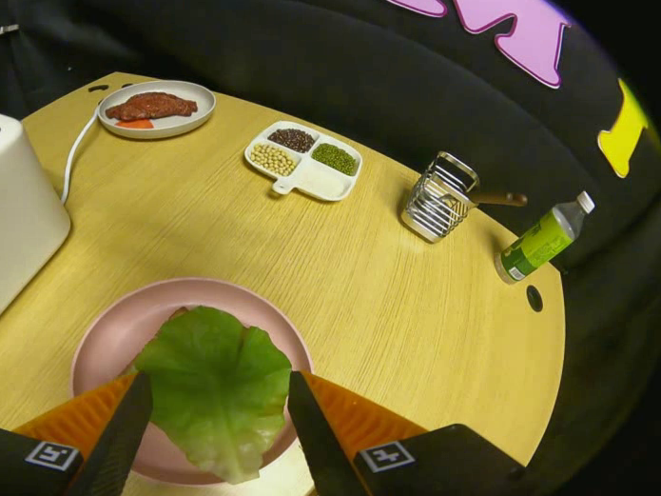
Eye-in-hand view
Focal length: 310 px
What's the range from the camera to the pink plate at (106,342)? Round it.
Close to 8 inches.
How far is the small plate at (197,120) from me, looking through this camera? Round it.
That's 16 inches.
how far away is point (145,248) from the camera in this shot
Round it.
I'd estimate 11 inches.
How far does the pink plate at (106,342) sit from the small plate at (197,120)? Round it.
That's roughly 15 inches.
